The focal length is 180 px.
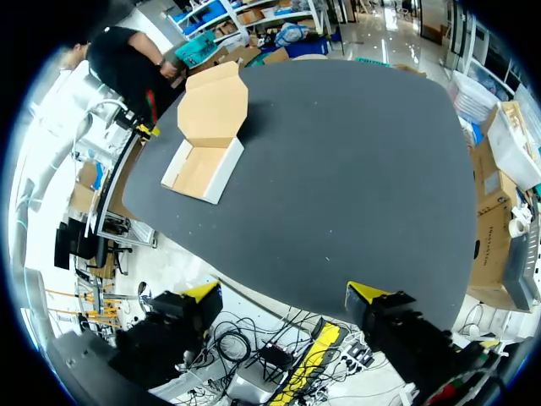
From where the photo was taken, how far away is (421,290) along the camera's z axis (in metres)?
0.199

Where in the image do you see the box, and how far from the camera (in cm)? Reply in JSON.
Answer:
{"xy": [207, 140], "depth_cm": 38.5}

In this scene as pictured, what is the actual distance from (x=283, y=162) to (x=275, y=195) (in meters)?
0.070

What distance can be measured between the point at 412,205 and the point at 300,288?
0.765 feet

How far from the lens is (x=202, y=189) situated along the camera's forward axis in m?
0.384

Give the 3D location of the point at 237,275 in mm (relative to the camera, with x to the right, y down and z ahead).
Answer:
(-79, 106, 300)

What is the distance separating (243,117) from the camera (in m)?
0.315

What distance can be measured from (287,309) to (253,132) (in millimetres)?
883

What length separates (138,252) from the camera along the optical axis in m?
1.575

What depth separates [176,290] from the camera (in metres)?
1.259

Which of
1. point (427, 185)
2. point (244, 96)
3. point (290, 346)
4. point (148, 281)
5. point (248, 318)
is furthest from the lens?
point (148, 281)

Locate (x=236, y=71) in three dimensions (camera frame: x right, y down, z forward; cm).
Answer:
(-9.7, -30.5, 27.3)

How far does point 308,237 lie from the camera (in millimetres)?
281

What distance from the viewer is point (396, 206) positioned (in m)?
0.249

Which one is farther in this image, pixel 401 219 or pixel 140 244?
pixel 140 244

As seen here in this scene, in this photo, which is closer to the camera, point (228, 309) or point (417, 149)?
point (417, 149)

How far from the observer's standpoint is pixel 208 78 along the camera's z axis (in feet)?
0.985

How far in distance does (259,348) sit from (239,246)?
88.4 centimetres
